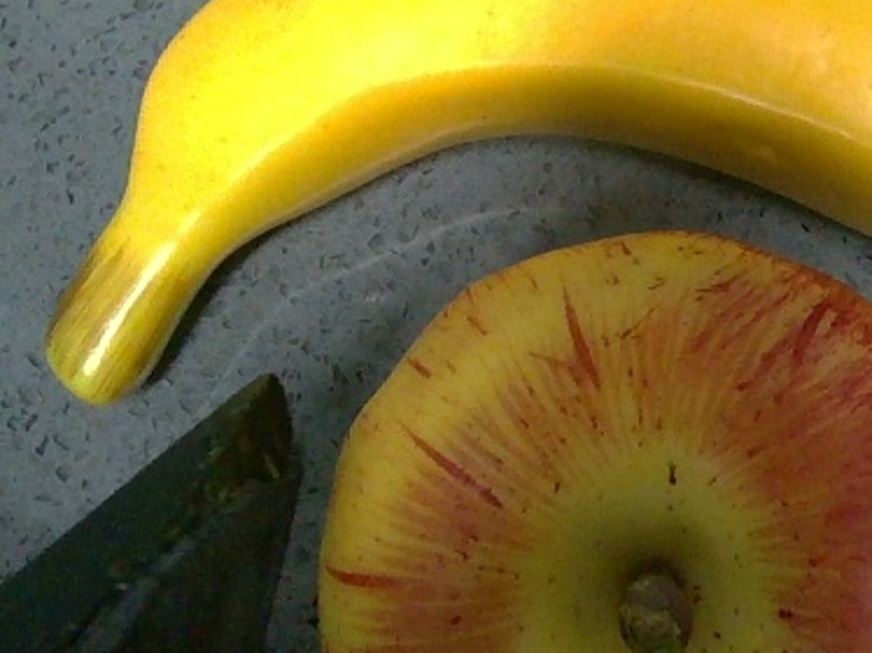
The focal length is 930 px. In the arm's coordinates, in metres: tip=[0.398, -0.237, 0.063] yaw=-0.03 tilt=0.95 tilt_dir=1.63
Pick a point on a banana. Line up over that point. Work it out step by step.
Banana: at (754, 38)
Going straight down, the gripper lands at: (656, 389)
Gap right in the picture: about 0.015 m
Gap up in the picture: about 0.048 m
Picture right, in the arm's axes = (cos(yaw), sin(yaw)) = (cos(-0.03), sin(-0.03)) = (1.000, -0.030)
Picture up, in the arm's axes = (-sin(yaw), cos(yaw)) = (0.030, 1.000)
Move = gap right * picture right + gap up * picture up = 0.015 * (1.000, -0.030) + 0.048 * (0.030, 1.000) = (0.016, 0.048) m
Goal = tip + move = (0.398, -0.237) + (0.016, 0.048) = (0.414, -0.189) m
Length of the move = sqrt(0.016^2 + 0.048^2) = 0.051 m
Lined up before moving (within 0.02 m)? 0.051 >= 0.02, so no
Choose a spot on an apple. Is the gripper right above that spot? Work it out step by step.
Apple: at (660, 493)
Going straight down, the gripper lands at: (656, 389)
Gap right in the picture: about 0.000 m
Gap up in the picture: about -0.013 m
Picture right, in the arm's axes = (cos(yaw), sin(yaw)) = (cos(-0.03), sin(-0.03)) = (1.000, -0.030)
Picture up, in the arm's axes = (-sin(yaw), cos(yaw)) = (0.030, 1.000)
Move = gap right * picture right + gap up * picture up = 0.000 * (1.000, -0.030) + (-0.013) * (0.030, 1.000) = (0.000, -0.013) m
Goal = tip + move = (0.398, -0.237) + (0.000, -0.013) = (0.398, -0.250) m
Length of the move = sqrt(0.000^2 + (-0.013)^2) = 0.013 m
Lined up (within 0.02 m)? 0.013 < 0.02, so yes
